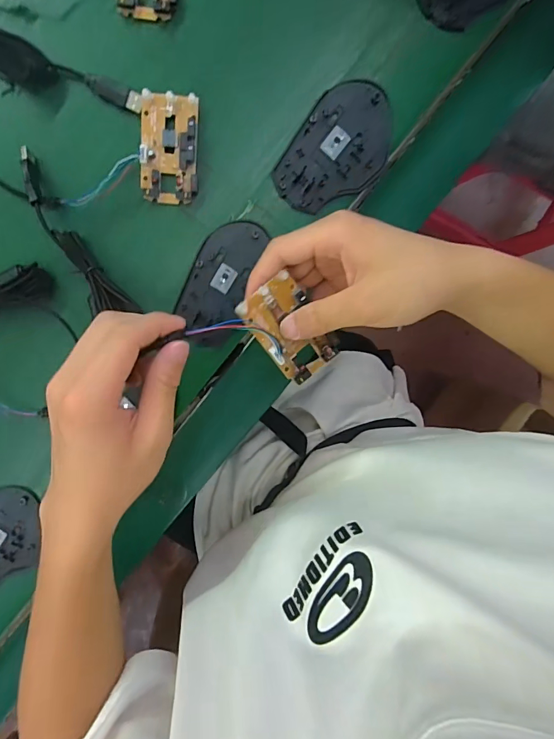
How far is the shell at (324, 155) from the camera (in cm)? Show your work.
Edges: (380, 87), (299, 212)
Actual size ≈ 12.5 cm
Size in the image = √((380 - 299)² + (212 - 87)²) = 149 px
Focal length ≈ 410 px
Distance = focal length · actual size / size in the image = 410 · 12.5 / 149 = 34.4 cm
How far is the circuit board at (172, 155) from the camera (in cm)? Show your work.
Edges: (169, 91), (167, 205)
Actual size ≈ 9.2 cm
Size in the image = √((169 - 167)² + (205 - 91)²) = 114 px
Distance = focal length · actual size / size in the image = 410 · 9.2 / 114 = 33.1 cm
